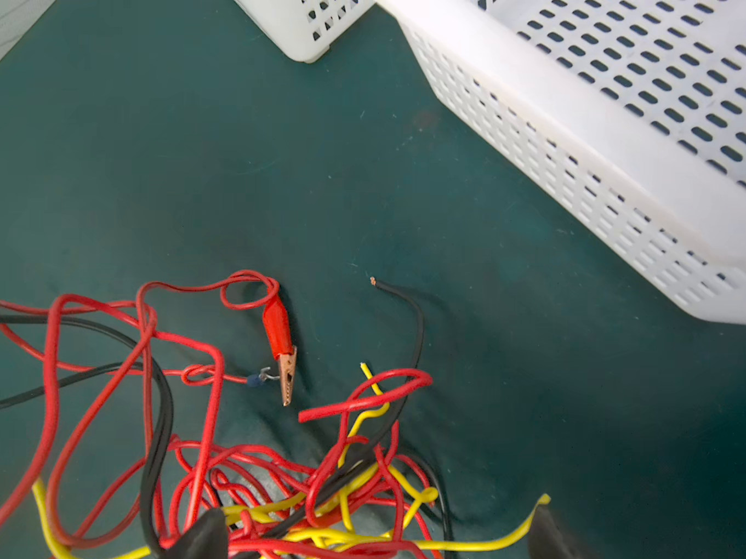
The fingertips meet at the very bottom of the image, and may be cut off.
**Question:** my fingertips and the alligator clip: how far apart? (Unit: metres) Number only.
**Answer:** 0.136

